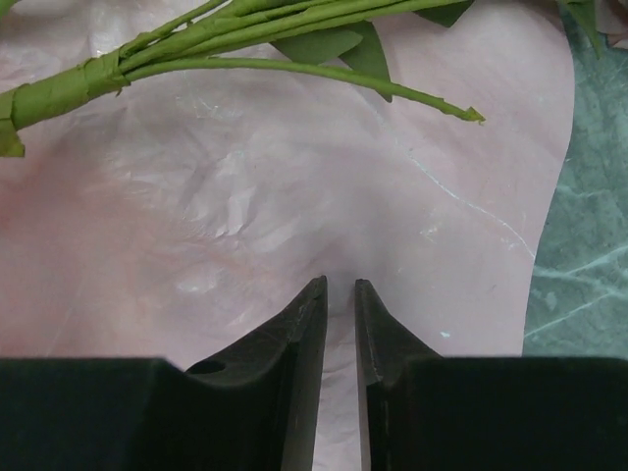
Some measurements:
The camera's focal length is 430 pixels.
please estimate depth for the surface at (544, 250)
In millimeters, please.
Around 167 millimeters.
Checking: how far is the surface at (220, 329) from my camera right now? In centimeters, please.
The depth is 15.2 centimeters.
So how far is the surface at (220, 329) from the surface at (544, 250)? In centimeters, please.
Around 13.1 centimeters, point to point.
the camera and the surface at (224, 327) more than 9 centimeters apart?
Yes
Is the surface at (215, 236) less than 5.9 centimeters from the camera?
No
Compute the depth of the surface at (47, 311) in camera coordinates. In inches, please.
About 5.5 inches.
